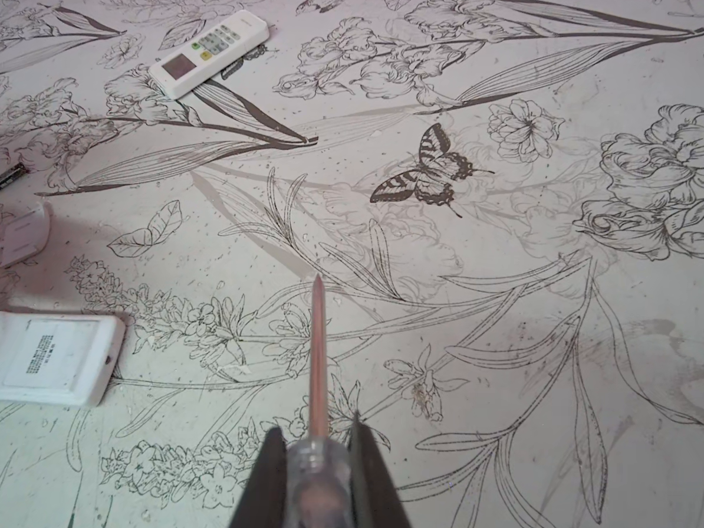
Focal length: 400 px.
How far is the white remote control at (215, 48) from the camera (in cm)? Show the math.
Actual span ~ 12.9 cm
Endpoints: (160, 84), (260, 19)
Span in the image = sqrt((260 - 160)**2 + (84 - 19)**2) = 119 px
Depth = focal length * actual span / span in the image = 400 * 12.9 / 119 = 43.4 cm
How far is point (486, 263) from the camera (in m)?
0.262
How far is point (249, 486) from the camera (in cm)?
7.1
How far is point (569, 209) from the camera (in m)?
0.272
